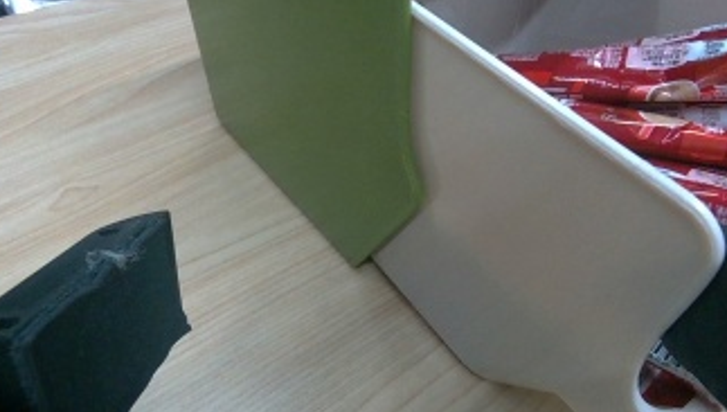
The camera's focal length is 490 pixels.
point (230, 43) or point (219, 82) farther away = point (219, 82)
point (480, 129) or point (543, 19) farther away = point (543, 19)
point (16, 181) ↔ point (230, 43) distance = 5 inches
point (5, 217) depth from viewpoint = 8 inches
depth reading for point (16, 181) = 9 inches
